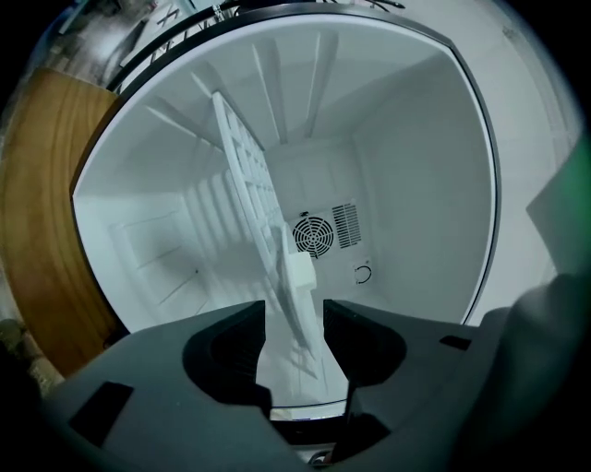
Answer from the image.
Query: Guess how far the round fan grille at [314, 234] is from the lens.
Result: 29.0 cm
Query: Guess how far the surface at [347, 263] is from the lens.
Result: 30.1 cm
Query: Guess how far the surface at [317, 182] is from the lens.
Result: 26.6 cm
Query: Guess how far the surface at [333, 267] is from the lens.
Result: 30.4 cm
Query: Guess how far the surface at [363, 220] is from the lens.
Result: 27.9 cm
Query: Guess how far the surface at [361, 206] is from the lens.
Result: 27.2 cm
